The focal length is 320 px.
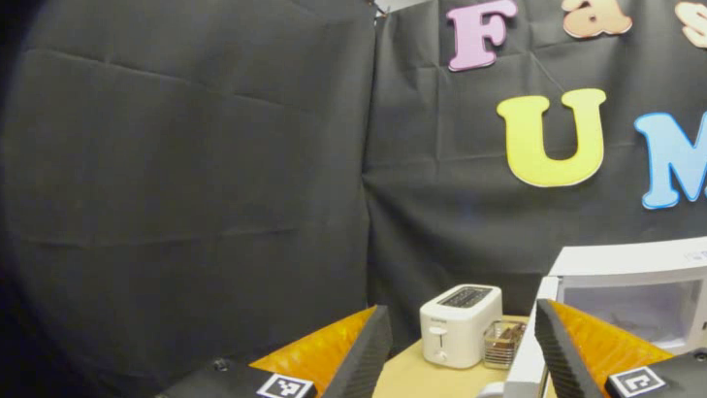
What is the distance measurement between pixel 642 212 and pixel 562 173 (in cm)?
28.6

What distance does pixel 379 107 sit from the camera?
117.2cm

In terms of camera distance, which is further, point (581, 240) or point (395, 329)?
point (395, 329)

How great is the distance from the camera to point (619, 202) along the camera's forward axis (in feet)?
2.086

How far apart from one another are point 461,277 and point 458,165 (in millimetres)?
421

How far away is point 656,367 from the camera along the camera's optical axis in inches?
1.82

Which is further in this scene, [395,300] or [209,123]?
[395,300]

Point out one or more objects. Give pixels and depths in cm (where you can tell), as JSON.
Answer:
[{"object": "small wire rack", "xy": [503, 344]}, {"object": "white toaster", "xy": [460, 324], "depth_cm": 56.8}, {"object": "microwave", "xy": [668, 292], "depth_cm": 38.7}]

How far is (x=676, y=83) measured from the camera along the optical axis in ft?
1.602

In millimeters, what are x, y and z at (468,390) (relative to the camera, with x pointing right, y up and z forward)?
(189, -460, 499)

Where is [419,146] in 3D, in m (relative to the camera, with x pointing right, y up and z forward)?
(0.228, 0.211, 1.056)

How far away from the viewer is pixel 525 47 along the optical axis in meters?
0.853

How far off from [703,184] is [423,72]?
1126mm

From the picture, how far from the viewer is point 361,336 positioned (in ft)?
0.396

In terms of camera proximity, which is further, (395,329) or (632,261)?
(395,329)

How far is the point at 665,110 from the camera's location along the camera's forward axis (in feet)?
1.721

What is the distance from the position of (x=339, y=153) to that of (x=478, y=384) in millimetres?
892

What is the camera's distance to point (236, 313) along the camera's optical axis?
768mm
